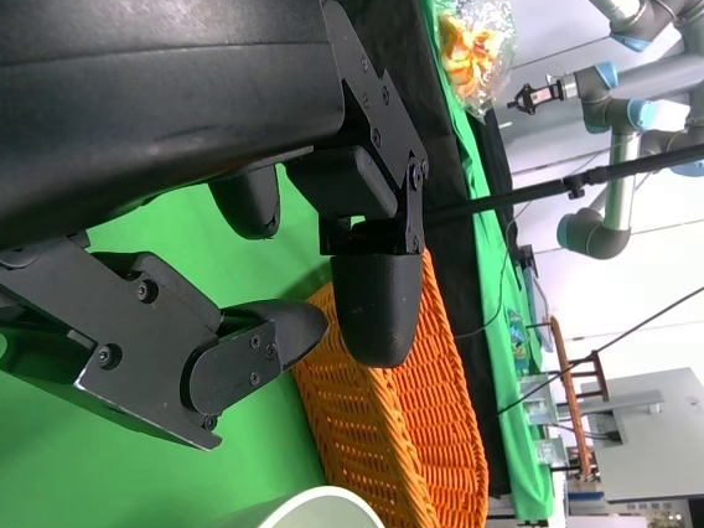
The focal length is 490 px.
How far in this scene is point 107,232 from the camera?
0.236 m

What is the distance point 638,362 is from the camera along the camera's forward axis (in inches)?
73.74

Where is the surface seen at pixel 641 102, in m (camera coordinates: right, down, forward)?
(0.727, -0.406, 1.202)

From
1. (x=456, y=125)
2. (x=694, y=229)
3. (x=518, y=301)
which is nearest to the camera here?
(x=456, y=125)

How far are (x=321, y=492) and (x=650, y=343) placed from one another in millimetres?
2015

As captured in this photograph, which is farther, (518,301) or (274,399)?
(518,301)

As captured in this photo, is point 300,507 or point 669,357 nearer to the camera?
point 300,507

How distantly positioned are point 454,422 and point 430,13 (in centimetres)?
64.5

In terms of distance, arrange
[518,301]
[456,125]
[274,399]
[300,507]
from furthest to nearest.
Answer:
[518,301] > [456,125] > [274,399] > [300,507]

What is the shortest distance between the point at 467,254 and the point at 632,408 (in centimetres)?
94.5

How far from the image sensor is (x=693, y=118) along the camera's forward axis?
4.610 feet

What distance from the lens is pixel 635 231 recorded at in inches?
69.89

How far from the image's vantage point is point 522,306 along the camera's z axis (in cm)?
127.2

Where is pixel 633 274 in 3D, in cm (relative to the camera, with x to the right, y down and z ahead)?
(107.5, 4.0, 183.1)

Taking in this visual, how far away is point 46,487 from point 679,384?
5.625ft

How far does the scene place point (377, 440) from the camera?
0.329 meters

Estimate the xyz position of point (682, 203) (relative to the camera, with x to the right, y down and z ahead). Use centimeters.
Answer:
(117.6, -21.4, 170.2)

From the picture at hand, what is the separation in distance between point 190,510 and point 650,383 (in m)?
1.626

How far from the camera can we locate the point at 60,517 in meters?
0.189

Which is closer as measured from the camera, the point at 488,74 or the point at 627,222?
the point at 488,74

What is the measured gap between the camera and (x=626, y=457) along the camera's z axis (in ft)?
4.205

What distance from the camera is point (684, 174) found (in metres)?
1.445

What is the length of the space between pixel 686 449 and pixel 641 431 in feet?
0.372
